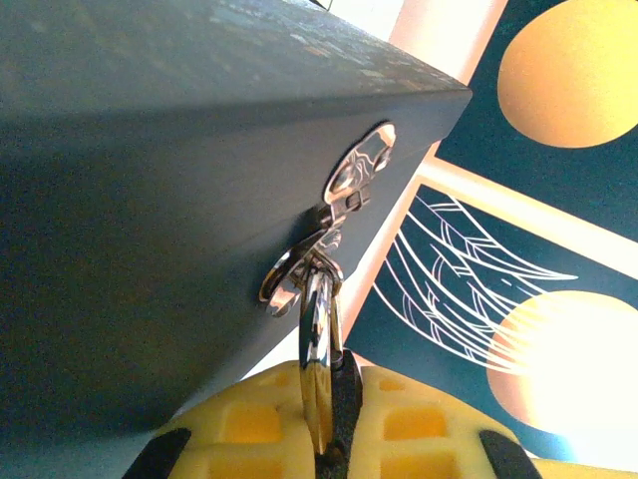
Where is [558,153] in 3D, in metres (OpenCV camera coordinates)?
(0.314, -0.115, 0.508)

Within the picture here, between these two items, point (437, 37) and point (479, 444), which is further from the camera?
point (437, 37)

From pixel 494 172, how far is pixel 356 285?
268mm

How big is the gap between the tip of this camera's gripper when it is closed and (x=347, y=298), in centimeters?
56.8

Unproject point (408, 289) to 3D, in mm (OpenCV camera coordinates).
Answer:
(143, 75, 620)

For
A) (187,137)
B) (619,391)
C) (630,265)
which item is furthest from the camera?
(619,391)

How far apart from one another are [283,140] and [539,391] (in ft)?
2.199

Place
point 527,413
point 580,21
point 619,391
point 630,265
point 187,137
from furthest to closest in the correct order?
point 527,413, point 619,391, point 630,265, point 580,21, point 187,137

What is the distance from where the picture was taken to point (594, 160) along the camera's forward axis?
0.495 meters

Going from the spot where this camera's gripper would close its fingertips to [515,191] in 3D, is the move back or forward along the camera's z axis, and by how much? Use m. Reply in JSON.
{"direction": "forward", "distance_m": 0.442}

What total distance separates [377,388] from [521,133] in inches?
21.17

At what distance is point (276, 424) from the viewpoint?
0.218 feet

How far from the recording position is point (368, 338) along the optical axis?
26.04 inches

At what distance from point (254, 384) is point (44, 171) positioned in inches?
2.32

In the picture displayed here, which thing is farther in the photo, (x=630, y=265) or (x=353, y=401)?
(x=630, y=265)

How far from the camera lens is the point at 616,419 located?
554 mm

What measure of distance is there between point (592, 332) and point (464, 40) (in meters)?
0.433

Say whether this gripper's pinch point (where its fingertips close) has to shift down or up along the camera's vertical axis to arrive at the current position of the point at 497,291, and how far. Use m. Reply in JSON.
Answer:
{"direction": "down", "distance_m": 0.039}

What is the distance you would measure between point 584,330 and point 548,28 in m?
0.401

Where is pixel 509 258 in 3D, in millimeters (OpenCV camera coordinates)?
(274, 24, 557)

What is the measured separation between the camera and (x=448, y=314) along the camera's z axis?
60.6cm

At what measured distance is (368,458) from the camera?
6.1 cm

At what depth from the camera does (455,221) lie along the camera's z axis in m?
0.572

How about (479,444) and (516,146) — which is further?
(516,146)

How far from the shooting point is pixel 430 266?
600mm

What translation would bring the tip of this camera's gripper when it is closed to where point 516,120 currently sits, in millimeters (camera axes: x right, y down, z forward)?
(262, -194, 422)

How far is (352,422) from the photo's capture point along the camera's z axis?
7.1 centimetres
